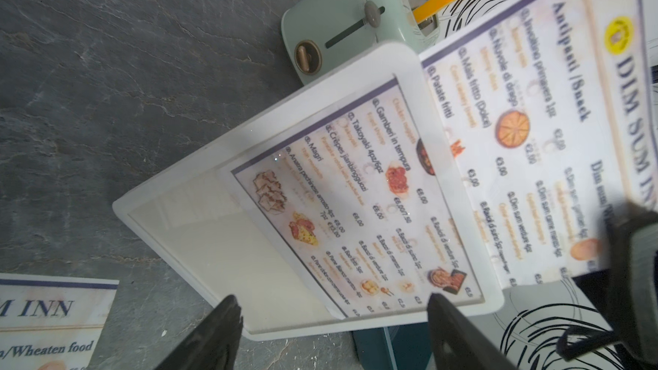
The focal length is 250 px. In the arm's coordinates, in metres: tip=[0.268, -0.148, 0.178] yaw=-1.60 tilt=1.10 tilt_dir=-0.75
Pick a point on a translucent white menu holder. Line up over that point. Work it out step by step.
Translucent white menu holder: pixel (195, 223)
Going straight down, the gripper lands at: (172, 263)
Error right in the picture ≈ -0.008 m (as if seen from straight overhead; perspective puts the point's pixel right of the landing spot)
Error up in the picture ≈ 0.026 m
Picture right, in the arm's axes = (cos(yaw), sin(yaw)) = (cos(-1.60), sin(-1.60)) = (-0.029, -1.000)
Picture up, in the arm's axes = (-sin(yaw), cos(yaw)) = (1.000, -0.029)
Move = error right * picture right + error up * picture up = -0.008 * (-0.029, -1.000) + 0.026 * (1.000, -0.029) = (0.026, 0.007) m
Target = tip + move = (0.268, -0.148) + (0.026, 0.007) = (0.294, -0.141) m
Distance to move = sqrt(0.026^2 + 0.007^2) = 0.027 m
Lined up to begin with (within 0.02 m)? 0.027 >= 0.02, so no
